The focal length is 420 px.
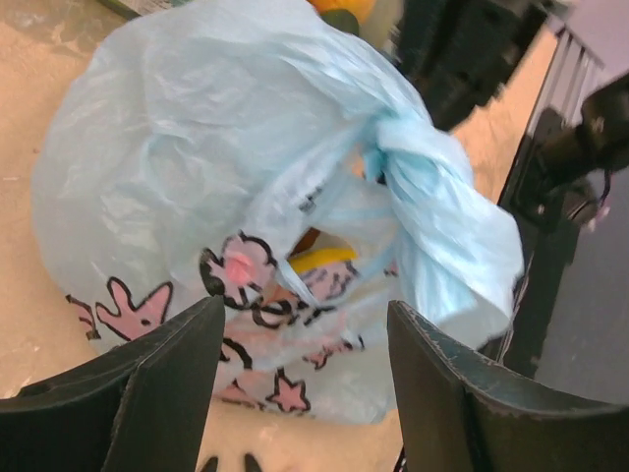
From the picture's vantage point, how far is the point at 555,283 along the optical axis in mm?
493

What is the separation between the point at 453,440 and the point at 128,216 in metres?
0.189

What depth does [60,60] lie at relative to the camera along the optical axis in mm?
345

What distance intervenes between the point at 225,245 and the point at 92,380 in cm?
14.4

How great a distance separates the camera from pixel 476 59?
194mm

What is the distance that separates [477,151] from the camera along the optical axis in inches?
20.36

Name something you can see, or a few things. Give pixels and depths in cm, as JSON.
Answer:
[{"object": "knot", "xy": [416, 158], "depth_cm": 18.6}, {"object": "yellow fruit", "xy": [320, 258], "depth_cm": 24.8}]

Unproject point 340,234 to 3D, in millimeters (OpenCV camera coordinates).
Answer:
(15, -1, 243)

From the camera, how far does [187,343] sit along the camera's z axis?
0.108 m

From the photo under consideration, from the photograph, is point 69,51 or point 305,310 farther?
point 69,51

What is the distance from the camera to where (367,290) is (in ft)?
0.760

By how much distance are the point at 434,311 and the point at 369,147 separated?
8.5 centimetres

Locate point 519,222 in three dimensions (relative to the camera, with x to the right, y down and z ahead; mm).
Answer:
(246, -16, 498)

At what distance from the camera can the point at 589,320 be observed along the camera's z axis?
497 mm

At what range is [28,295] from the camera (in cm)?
28.9

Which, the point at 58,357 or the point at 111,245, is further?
the point at 58,357

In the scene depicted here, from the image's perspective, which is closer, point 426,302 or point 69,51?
point 426,302

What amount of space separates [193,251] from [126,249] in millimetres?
34
